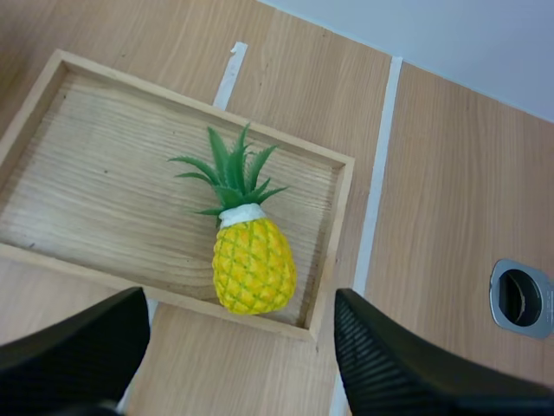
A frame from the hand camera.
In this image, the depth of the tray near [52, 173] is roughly 25 centimeters.
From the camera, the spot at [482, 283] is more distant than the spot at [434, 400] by 27 centimeters.
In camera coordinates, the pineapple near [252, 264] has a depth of 21 centimeters.
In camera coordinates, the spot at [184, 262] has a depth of 26 centimeters.
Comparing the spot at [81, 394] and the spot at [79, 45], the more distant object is the spot at [79, 45].
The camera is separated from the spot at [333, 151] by 29 centimeters.
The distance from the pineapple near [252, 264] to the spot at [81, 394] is 14 centimeters.
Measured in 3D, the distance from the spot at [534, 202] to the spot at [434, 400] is 40 centimeters.
